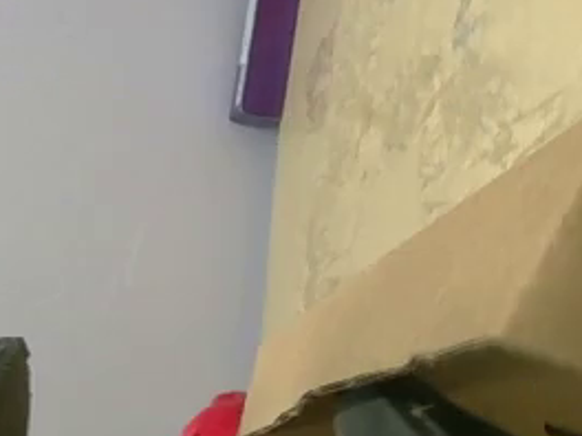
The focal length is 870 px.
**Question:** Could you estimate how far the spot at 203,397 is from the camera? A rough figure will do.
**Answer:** Around 77 centimeters.

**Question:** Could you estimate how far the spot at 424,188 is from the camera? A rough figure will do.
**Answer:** Around 50 centimeters.

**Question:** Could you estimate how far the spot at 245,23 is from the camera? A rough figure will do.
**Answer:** Around 85 centimeters.

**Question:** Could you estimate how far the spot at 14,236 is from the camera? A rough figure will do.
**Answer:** Around 76 centimeters.

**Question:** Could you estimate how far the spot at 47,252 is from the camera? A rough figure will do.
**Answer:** Around 76 centimeters.

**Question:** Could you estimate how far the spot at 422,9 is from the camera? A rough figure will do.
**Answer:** Around 55 centimeters.

